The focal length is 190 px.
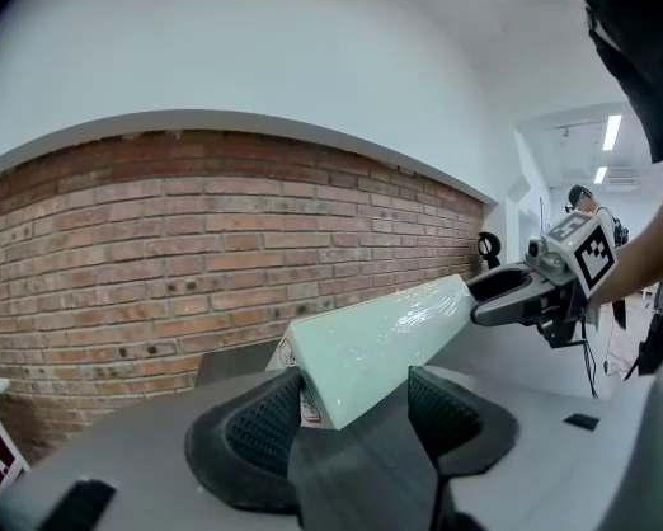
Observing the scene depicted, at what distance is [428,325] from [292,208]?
60.5 centimetres

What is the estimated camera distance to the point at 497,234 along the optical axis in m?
1.198

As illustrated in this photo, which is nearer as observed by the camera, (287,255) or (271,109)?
(271,109)

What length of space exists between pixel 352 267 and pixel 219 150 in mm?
613

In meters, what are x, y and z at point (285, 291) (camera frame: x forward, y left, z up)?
(0.640, 0.156, -0.086)

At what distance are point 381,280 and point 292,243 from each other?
0.415 meters

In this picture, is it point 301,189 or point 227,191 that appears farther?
point 301,189

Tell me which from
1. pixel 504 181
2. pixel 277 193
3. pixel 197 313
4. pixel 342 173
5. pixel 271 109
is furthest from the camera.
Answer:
pixel 504 181

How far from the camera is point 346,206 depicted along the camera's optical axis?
727 millimetres

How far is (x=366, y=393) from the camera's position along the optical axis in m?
0.086

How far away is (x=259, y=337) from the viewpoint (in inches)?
23.78

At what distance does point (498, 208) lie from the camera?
117.8cm

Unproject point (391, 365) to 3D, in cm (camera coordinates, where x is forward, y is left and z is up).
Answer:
(9.5, -3.2, -5.6)

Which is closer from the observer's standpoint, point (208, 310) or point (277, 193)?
point (208, 310)

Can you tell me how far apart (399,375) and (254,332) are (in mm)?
602

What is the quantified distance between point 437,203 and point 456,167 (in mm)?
235

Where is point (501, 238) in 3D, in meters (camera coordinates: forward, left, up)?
(1.172, -1.338, 0.239)

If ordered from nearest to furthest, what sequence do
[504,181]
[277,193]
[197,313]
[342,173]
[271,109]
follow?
[271,109] → [197,313] → [277,193] → [342,173] → [504,181]

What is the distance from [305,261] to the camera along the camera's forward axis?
0.667m

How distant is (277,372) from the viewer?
8.2 centimetres

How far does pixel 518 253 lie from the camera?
127.1 centimetres

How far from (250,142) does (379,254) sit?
64.0 cm

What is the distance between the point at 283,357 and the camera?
105mm
